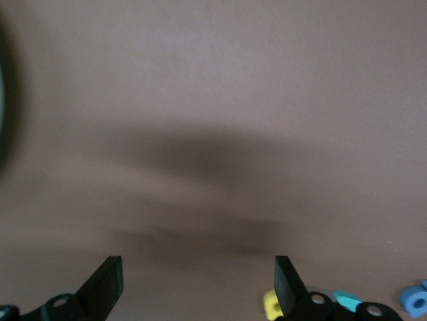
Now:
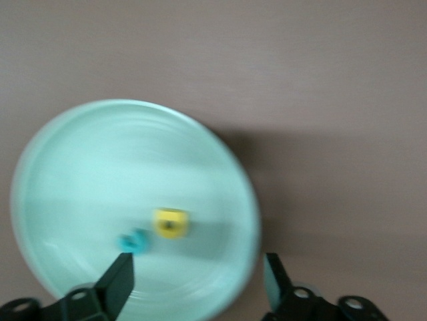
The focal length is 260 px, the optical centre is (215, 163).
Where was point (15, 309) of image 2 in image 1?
on the gripper
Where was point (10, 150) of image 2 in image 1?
out of view
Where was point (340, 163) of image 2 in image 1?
[128, 46]
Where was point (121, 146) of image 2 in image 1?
out of view
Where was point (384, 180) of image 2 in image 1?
[176, 74]
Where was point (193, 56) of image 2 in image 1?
out of view
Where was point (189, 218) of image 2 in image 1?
out of view
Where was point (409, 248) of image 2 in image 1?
[199, 158]
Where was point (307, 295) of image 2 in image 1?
on the gripper
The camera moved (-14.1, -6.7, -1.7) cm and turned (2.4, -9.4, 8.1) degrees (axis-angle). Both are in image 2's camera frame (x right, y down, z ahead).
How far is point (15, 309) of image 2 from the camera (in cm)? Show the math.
Match in image 1: it moves with the camera, so can't triangulate
Estimated depth: about 9.7 cm
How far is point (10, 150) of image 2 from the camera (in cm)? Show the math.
Match in image 1: out of view, so can't triangulate
Estimated depth: about 23.2 cm
